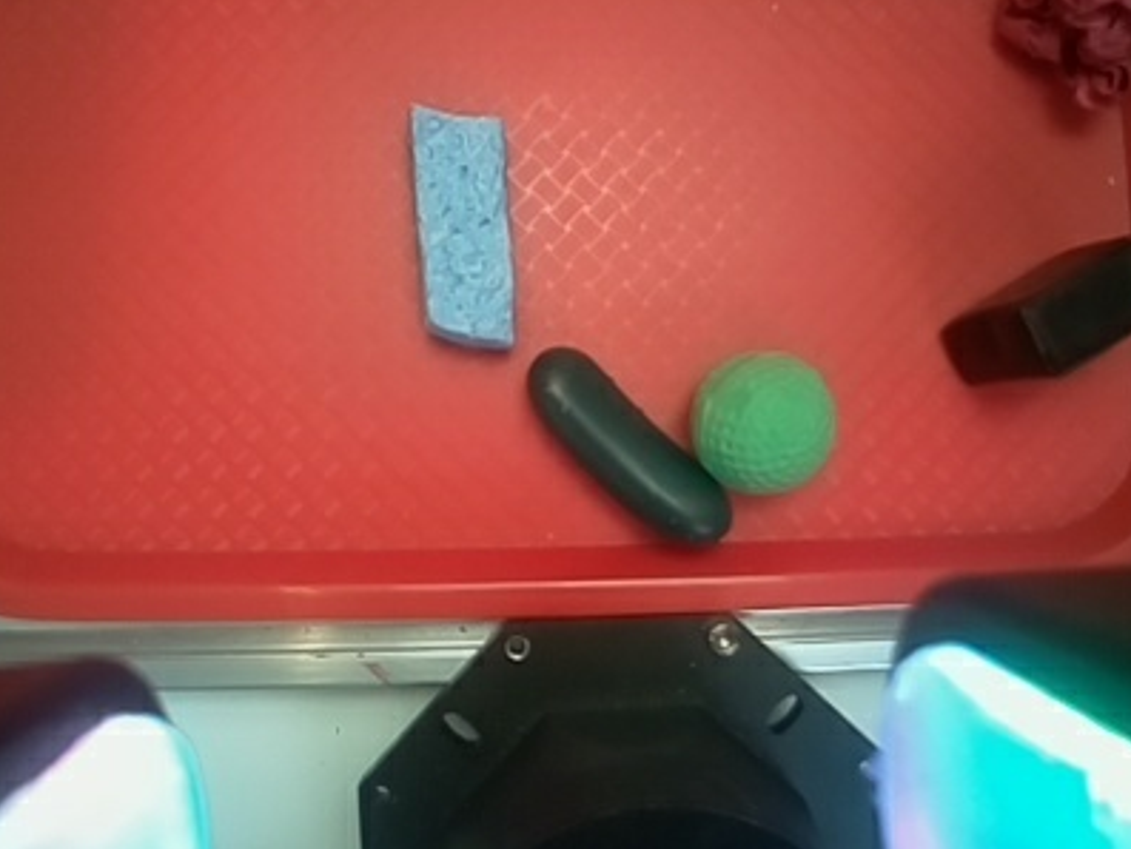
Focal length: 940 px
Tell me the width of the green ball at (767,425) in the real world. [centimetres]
4.0 cm
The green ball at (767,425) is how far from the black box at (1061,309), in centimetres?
8.7 cm
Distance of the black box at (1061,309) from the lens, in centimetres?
25.4 cm
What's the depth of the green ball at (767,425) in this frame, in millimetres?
258 mm
